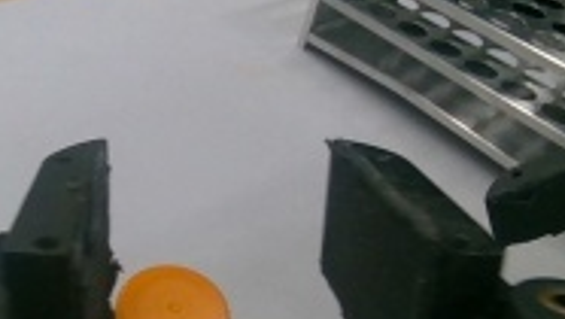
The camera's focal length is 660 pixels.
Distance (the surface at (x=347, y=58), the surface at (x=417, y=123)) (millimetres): 59
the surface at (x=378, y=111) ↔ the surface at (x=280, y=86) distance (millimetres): 60
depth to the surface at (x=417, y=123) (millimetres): 417
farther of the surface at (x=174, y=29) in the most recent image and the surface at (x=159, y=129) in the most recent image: surface at (x=174, y=29) in the most recent image
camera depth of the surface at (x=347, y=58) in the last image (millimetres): 431
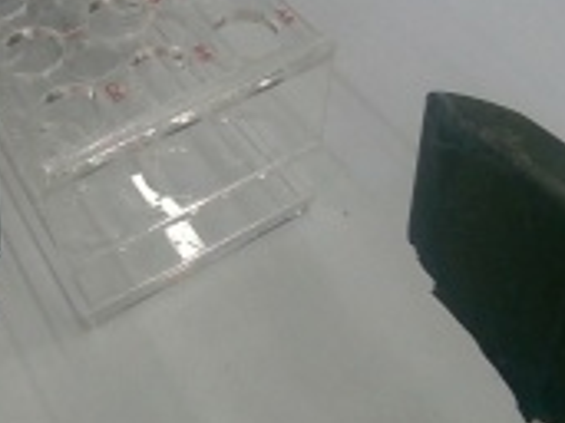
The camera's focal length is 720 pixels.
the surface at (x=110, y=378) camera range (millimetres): 199
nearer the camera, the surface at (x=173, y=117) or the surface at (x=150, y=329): surface at (x=173, y=117)
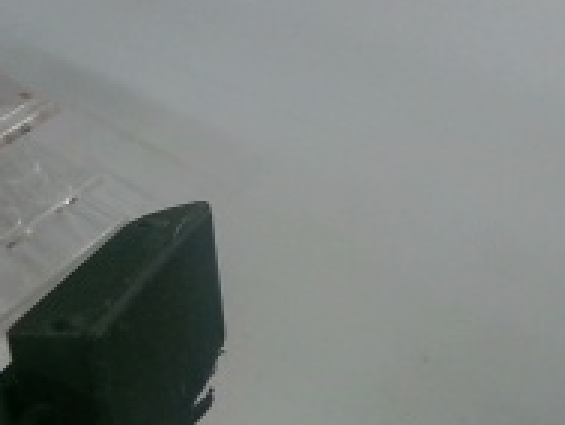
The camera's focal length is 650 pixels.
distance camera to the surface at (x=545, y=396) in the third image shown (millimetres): 209
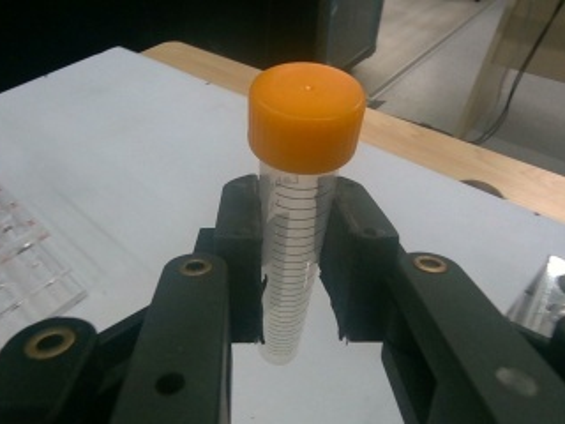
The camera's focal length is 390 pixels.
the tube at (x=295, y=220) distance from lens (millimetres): 79
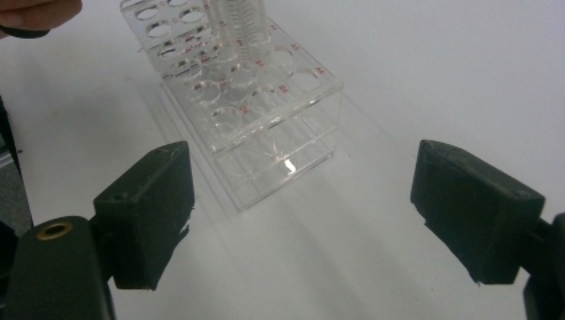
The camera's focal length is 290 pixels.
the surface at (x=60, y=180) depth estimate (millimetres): 218
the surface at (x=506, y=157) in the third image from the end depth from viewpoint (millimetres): 293
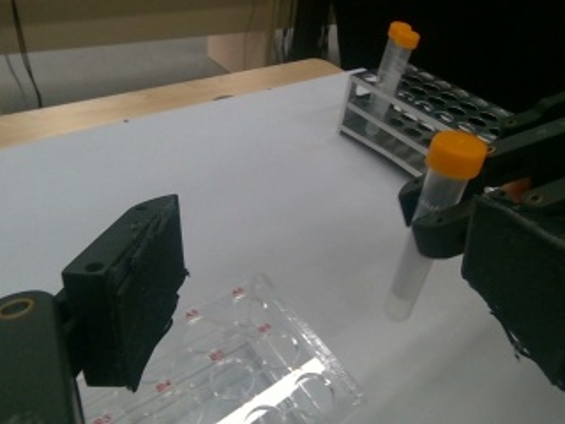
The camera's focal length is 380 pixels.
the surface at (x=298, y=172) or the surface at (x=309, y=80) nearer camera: surface at (x=298, y=172)
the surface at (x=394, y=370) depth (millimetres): 246
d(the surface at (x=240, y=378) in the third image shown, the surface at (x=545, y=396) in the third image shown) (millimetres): 110
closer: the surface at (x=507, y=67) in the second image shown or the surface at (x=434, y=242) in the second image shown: surface at (x=434, y=242) in the second image shown
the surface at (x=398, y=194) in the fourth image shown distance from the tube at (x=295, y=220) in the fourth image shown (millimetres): 299
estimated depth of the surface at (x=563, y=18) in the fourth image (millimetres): 1138
